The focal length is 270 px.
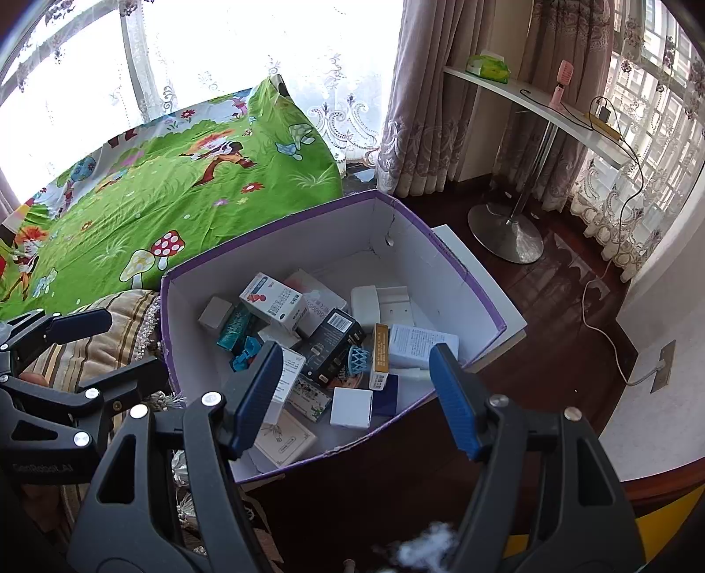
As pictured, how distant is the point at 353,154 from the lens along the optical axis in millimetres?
1139

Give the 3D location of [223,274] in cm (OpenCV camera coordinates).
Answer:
(-16.8, 0.1, 31.4)

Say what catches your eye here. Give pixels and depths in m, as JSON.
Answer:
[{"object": "white shelf table", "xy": [542, 102], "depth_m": 0.601}, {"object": "dark wooden floor", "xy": [560, 291], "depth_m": 1.053}]

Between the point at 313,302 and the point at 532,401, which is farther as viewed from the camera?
the point at 532,401

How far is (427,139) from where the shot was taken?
963mm

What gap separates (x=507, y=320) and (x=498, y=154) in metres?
1.335

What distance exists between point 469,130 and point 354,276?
1062 millimetres

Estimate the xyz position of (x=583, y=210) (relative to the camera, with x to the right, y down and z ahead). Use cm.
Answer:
(125.2, -34.7, 107.8)

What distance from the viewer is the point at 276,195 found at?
35.5cm

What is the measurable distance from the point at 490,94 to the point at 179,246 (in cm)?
131.3

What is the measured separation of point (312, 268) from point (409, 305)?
0.151m

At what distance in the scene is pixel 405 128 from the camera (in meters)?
0.903

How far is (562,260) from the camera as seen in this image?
3.898 feet

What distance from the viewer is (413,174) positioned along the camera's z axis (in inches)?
43.04

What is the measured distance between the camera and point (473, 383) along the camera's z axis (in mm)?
85

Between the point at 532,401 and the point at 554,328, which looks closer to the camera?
the point at 532,401

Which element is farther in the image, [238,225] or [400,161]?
[400,161]

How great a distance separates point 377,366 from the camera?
0.262m
